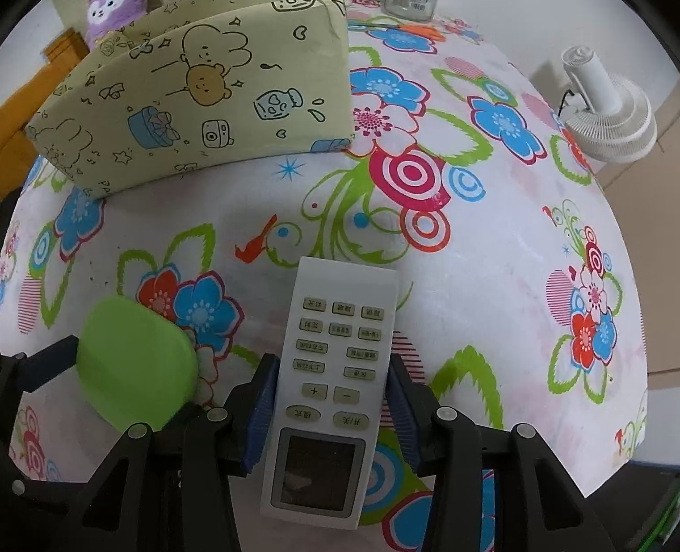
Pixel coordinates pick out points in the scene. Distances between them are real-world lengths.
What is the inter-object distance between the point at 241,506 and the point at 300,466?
0.053 meters

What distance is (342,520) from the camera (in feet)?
0.266

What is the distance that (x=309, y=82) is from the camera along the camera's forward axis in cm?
10.5

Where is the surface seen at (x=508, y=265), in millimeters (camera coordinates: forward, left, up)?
(143, -101, 8)

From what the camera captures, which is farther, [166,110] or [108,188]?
[108,188]

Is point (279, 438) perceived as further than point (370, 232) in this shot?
No

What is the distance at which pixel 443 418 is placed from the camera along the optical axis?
7.0 centimetres

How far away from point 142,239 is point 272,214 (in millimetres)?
88

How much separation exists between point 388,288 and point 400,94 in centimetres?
17.4

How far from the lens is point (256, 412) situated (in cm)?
7.5

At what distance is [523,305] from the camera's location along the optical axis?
136mm

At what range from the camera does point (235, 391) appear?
83 millimetres

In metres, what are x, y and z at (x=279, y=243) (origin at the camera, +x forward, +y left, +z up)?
(0.141, 0.032, 0.017)

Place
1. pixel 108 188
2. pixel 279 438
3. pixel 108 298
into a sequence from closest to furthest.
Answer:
pixel 279 438, pixel 108 298, pixel 108 188

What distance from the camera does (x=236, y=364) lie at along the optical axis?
0.399 feet

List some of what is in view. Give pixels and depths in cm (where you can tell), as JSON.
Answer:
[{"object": "white remote control", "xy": [333, 380], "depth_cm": 10.3}, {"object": "glass jar", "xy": [411, 2]}, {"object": "white fan", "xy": [610, 116]}]

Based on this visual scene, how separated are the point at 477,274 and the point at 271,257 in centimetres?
11.2

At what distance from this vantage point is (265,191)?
0.151m
